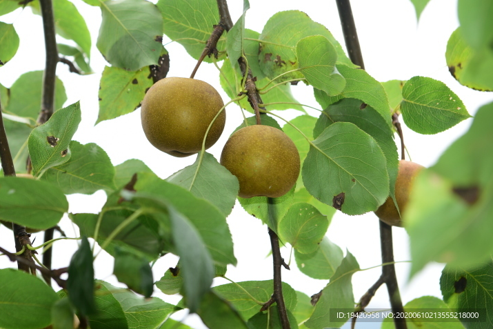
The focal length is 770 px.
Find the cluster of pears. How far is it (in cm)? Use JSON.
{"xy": [240, 152], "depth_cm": 66.2}
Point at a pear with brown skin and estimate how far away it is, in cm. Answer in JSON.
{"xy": [181, 115], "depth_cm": 67.8}
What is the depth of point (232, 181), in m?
0.64
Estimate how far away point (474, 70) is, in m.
0.43
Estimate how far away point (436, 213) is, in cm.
38.0
